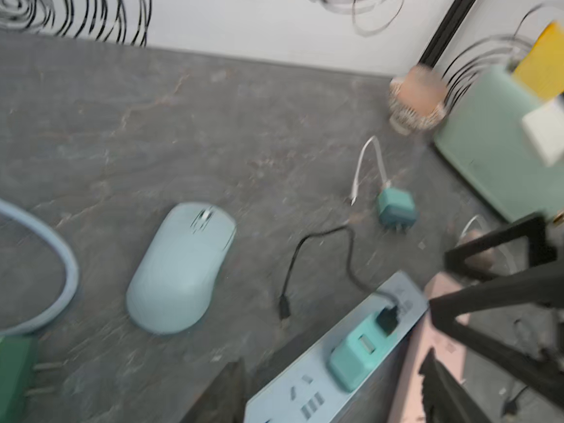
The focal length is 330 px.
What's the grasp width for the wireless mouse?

Roughly 5.5 cm.

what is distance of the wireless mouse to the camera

Roughly 24.0 cm.

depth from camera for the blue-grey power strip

Roughly 22.1 cm.

